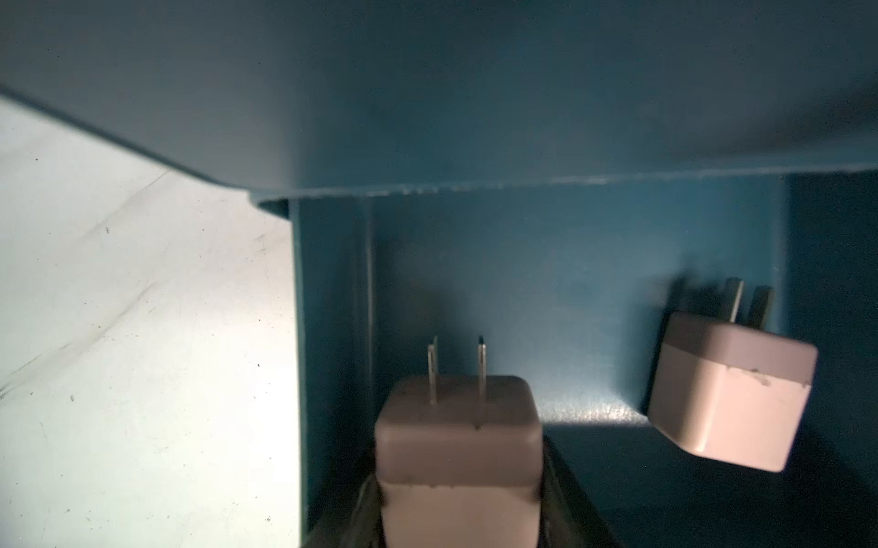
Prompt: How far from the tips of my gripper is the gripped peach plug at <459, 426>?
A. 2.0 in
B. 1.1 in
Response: B

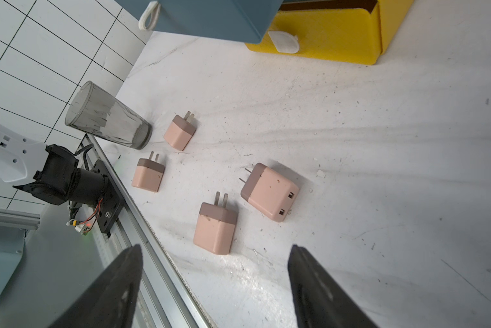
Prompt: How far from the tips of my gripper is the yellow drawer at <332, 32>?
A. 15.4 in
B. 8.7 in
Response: B

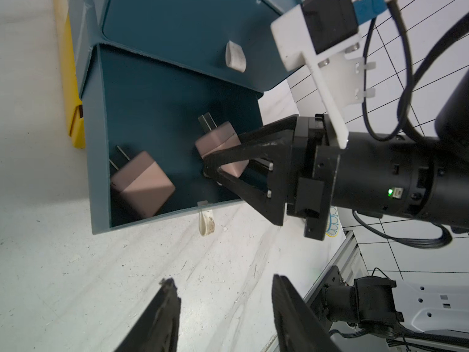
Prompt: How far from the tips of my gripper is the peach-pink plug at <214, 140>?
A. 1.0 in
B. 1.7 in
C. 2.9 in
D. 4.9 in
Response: D

